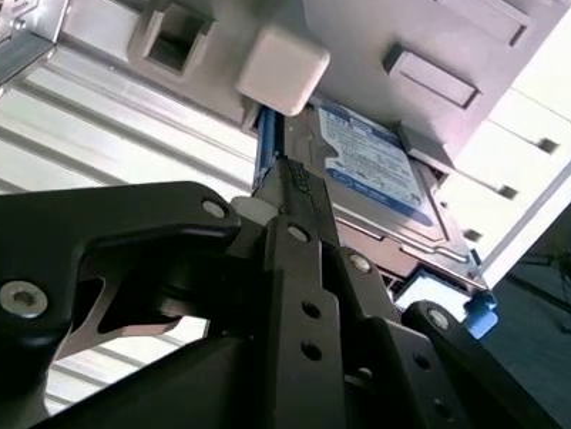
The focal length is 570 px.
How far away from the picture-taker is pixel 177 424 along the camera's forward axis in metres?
0.071

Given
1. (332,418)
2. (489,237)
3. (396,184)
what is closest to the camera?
(332,418)

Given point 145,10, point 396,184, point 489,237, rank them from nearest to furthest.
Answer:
point 396,184, point 145,10, point 489,237

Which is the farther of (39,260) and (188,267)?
(188,267)

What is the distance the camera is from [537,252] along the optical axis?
1388 mm

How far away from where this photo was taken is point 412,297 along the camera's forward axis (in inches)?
9.62

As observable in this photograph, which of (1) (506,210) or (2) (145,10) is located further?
(1) (506,210)

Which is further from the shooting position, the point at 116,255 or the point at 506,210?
the point at 506,210

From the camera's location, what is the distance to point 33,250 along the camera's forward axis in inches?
3.26

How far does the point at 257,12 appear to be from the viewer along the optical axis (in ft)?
1.086

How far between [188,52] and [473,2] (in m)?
0.161

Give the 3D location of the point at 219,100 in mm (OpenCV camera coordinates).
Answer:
(-42, -72, 360)

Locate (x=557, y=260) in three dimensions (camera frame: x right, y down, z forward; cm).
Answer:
(61.4, 10.4, 130.7)

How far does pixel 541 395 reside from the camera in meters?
1.647

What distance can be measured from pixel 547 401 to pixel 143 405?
1.839m

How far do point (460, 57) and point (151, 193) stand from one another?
27.9 cm

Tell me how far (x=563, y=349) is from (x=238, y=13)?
153.2cm

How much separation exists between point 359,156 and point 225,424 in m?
0.233

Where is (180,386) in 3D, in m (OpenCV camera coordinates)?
(-0.015, 0.024, 0.077)

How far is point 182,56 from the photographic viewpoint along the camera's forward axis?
0.319m

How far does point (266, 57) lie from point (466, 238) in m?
0.268

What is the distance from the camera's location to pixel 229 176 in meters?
0.392

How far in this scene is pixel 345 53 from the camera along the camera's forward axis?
34.1 cm
